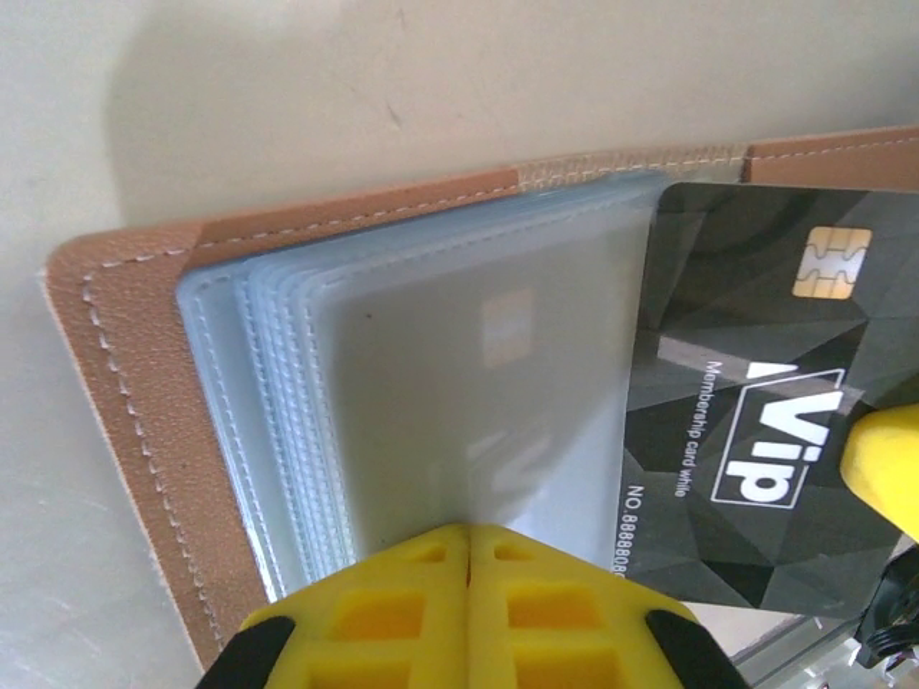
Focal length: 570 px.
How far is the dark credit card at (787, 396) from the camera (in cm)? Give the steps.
Actual span ~ 4.4 cm
Edges: (631, 381), (888, 407)
Apparent span = sqrt((888 - 631)**2 + (407 - 381)**2) = 258 px
Depth = focal length * actual span / apparent span = 570 * 4.4 / 258 = 9.7 cm
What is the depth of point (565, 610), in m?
0.072
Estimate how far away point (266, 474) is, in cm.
7.3
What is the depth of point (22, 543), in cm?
7.0
